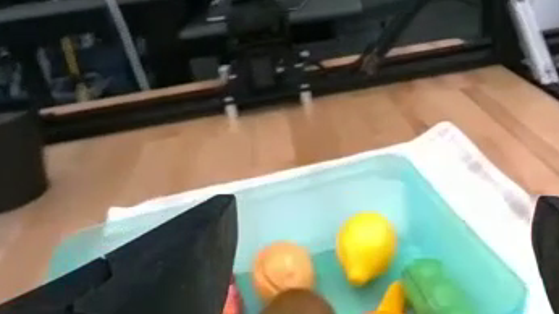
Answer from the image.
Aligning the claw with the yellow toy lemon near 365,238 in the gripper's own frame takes 0.007 metres to the right and 0.143 metres down.
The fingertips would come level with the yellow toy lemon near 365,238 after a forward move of 0.223 metres.
